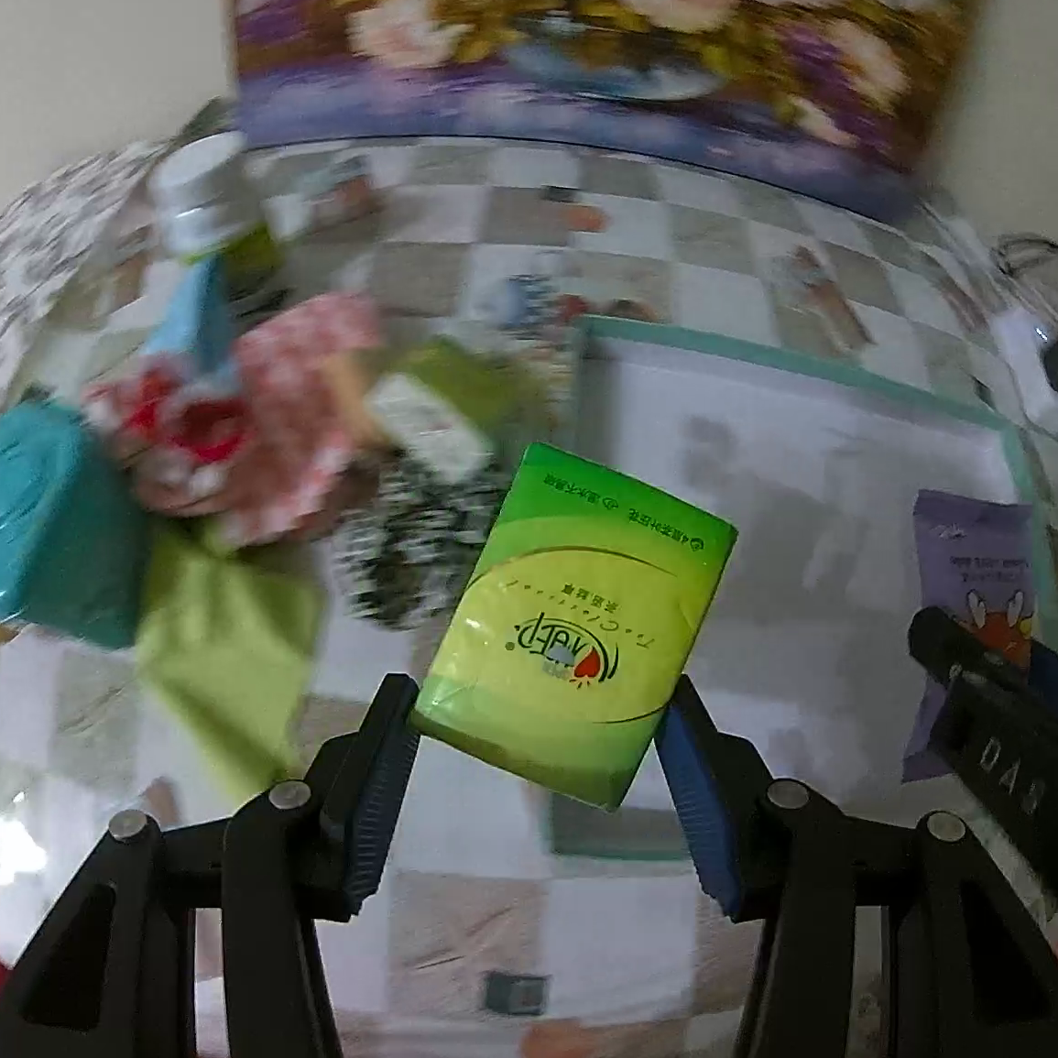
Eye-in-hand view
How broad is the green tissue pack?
1.9 inches
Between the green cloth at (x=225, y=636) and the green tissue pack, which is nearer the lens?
the green tissue pack
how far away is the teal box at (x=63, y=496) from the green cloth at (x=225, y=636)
3.6 inches
